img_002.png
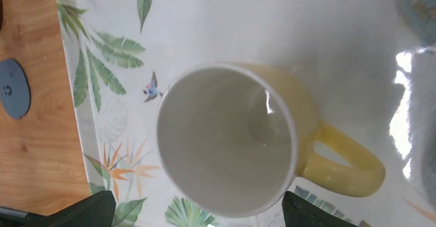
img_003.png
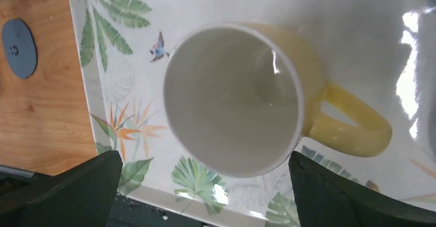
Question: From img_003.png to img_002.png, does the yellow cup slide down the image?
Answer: Yes.

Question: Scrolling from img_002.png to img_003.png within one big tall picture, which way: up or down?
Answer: Down.

